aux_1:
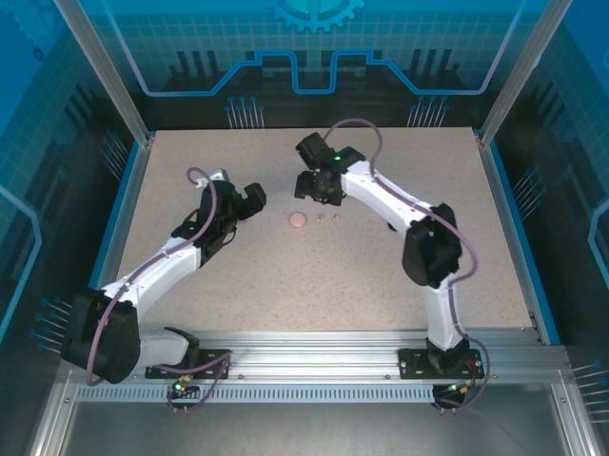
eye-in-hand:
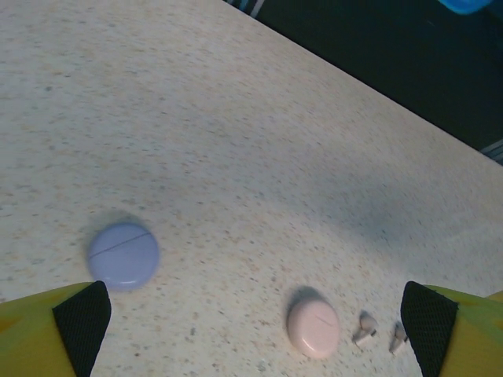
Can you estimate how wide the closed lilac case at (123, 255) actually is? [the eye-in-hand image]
48 millimetres
